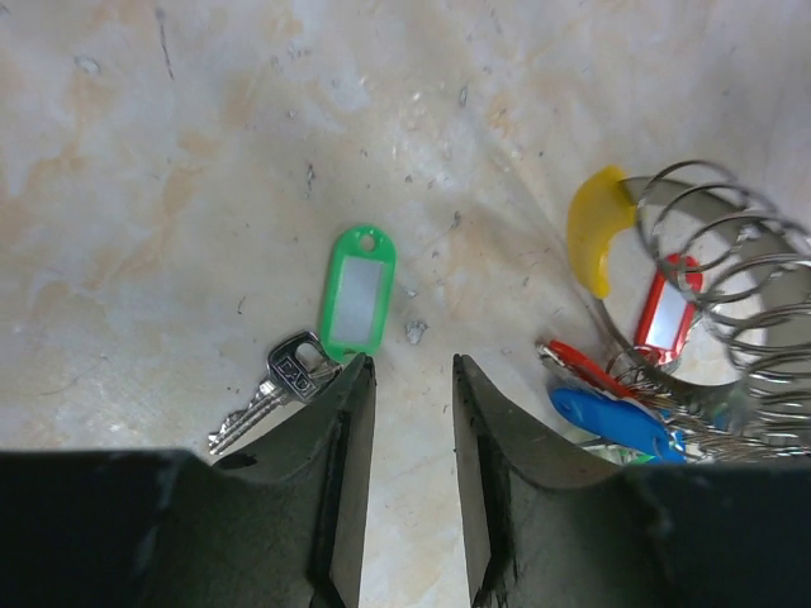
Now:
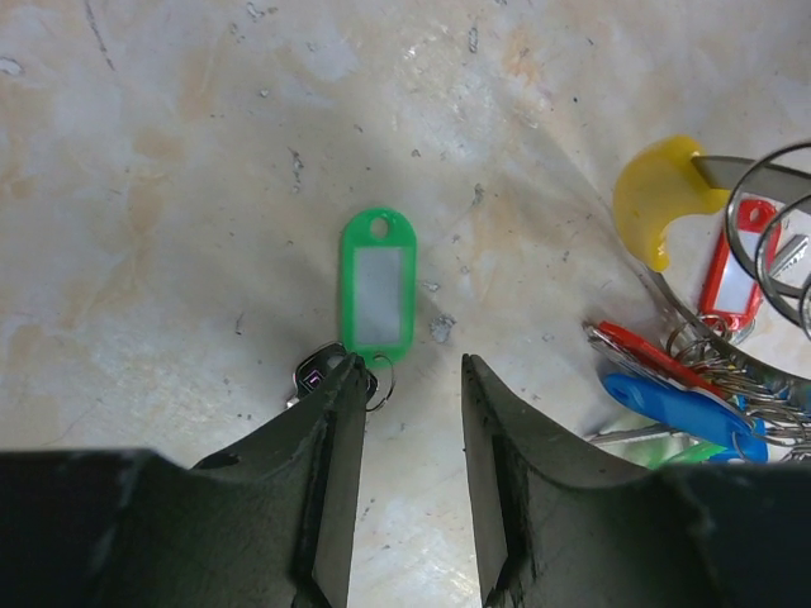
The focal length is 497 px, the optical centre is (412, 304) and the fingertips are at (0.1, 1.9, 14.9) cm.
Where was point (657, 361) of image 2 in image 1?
[596, 377]
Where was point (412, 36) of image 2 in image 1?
[415, 86]
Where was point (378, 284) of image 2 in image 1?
[359, 290]
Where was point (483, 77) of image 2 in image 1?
[469, 126]
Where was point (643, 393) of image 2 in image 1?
[584, 408]
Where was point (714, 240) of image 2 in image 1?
[648, 283]
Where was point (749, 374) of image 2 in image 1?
[673, 397]
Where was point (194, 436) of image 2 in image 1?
[185, 402]
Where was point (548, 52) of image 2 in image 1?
[521, 114]
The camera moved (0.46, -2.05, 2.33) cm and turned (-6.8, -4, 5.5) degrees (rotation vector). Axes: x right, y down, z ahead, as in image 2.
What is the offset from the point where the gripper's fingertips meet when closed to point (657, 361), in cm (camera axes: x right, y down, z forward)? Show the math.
In image 1: (596, 377)
Lens distortion: small
Without the rotation = (596, 377) rotated by (6.8, 4, -5.5) degrees = (638, 299)
Parallax in y = 299 - 361 = -62 px
Pixels from centre = 299 - 304 = -5 px
Depth = (focal length * move down - pixels from centre * move ahead) / parallax = (497 * (-2.05) - (-5) * 2.33) / (-62) = (-1018.85 - (-11.65)) / (-62) = -1007.2 / (-62) = 16.2 cm
Right of the camera = (x - centre x) * depth / focal length = (657 - 412) * 16.2 / 497 = 8.0 cm
Down from the camera = (y - centre y) * depth / focal length = (361 - 304) * 16.2 / 497 = 1.9 cm
From the fingertips = (right, down, depth) - fingertips = (8.0, 1.9, 16.2) - (0.1, 1.9, 14.9) = (7.9, 0.0, 1.3) cm
Would closing now pinch that exact spot? no
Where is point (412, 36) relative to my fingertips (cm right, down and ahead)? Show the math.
In image 1: (415, 86)
Lens distortion: small
Without the rotation = (415, 86) rotated by (6.8, 4, -5.5) degrees = (426, 10)
Parallax in y = 10 - 36 = -26 px
Pixels from centre = 10 - 304 = -294 px
Depth = (focal length * move down - pixels from centre * move ahead) / parallax = (497 * (-2.05) - (-294) * 2.33) / (-26) = (-1018.85 - (-685.02)) / (-26) = -333.83 / (-26) = 12.8 cm
Right of the camera = (x - centre x) * depth / focal length = (412 - 412) * 12.8 / 497 = 0.0 cm
Down from the camera = (y - centre y) * depth / focal length = (36 - 304) * 12.8 / 497 = -6.9 cm
From the fingertips = (right, down, depth) - fingertips = (0.0, -6.9, 12.8) - (0.1, 1.9, 14.9) = (-0.1, -8.8, -2.1) cm
Would closing now pinch that exact spot? no
